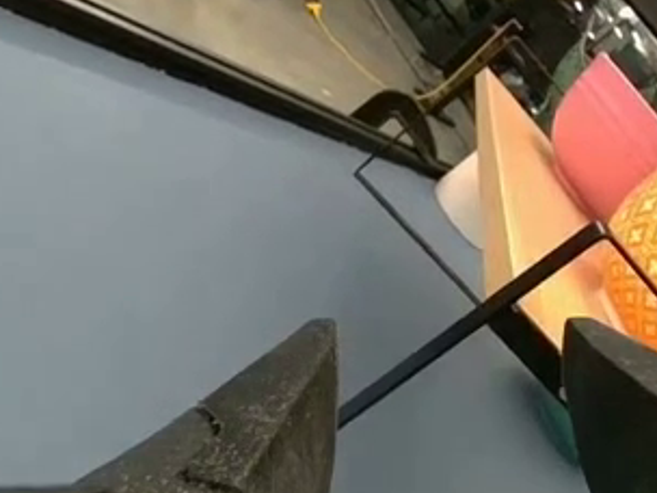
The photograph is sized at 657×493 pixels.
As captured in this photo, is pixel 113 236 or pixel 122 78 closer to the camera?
pixel 113 236

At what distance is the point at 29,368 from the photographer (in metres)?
0.23

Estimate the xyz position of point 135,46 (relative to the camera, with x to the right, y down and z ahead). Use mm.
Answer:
(-111, -117, 414)

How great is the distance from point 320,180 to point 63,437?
0.33 metres

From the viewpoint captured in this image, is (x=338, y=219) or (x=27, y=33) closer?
(x=27, y=33)

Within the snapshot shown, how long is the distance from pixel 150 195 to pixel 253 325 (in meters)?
0.08

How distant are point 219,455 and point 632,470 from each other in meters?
0.05

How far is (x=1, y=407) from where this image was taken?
0.712 ft

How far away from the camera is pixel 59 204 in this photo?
295mm

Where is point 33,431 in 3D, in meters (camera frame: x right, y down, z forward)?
(-0.088, 0.055, 0.220)

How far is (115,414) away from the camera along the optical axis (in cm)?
24.6

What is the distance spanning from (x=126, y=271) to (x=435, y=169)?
46.2 cm

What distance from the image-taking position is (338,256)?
45.8cm

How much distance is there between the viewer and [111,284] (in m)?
0.29

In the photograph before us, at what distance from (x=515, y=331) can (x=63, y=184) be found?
8.03 inches

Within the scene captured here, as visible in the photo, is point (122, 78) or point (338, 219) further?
point (338, 219)

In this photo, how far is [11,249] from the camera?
261mm

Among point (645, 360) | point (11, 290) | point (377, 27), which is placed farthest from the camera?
point (377, 27)

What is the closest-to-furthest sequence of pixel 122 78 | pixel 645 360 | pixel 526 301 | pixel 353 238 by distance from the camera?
pixel 645 360, pixel 526 301, pixel 122 78, pixel 353 238

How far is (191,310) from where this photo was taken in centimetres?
31.3

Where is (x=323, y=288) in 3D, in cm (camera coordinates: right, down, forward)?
(-0.2, 2.4, 41.4)

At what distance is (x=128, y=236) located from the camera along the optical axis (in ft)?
1.03

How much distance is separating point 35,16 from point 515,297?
300 millimetres
